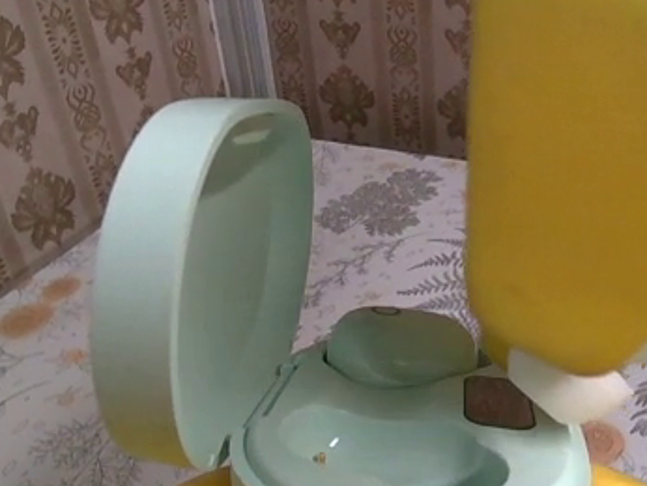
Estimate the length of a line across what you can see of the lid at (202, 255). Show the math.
True size ≈ 3.7 cm
Endpoints: (177, 462), (222, 100)
Size in the image = √((222 - 177)² + (462 - 100)²) = 365 px
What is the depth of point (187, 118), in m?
0.071
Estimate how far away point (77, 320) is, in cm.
52.0
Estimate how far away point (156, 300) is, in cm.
6.2
